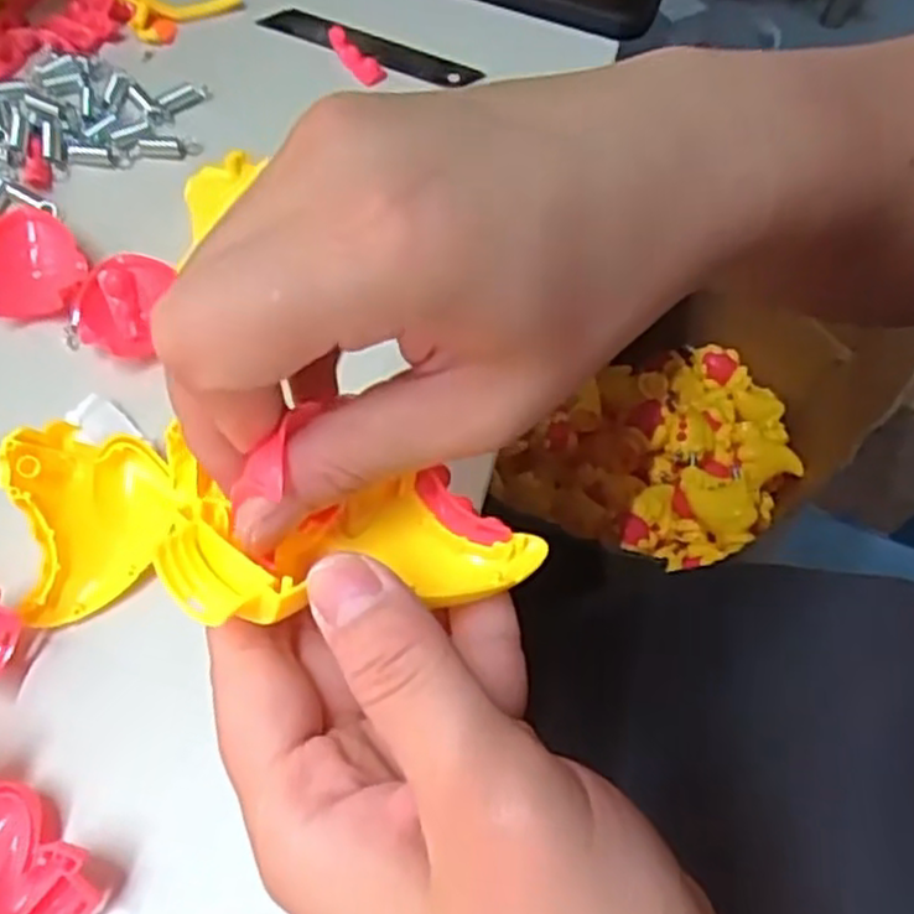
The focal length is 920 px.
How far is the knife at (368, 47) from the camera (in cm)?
40.7
